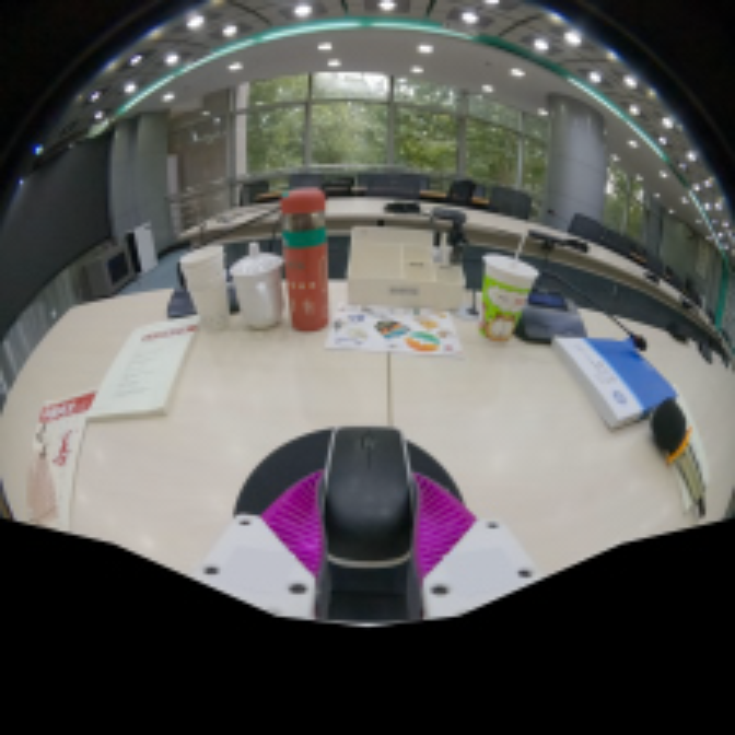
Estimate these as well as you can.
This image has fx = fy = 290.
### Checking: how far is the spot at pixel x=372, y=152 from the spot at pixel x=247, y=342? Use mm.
I get 4894 millimeters.

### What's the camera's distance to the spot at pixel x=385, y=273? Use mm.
Looks like 524 millimeters.

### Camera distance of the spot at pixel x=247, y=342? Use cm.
Its depth is about 43.7 centimeters.

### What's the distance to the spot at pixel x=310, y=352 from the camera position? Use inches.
About 16.5 inches.

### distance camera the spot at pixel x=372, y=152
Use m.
Around 3.807 meters.

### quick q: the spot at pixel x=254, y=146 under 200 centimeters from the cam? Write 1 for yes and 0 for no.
0

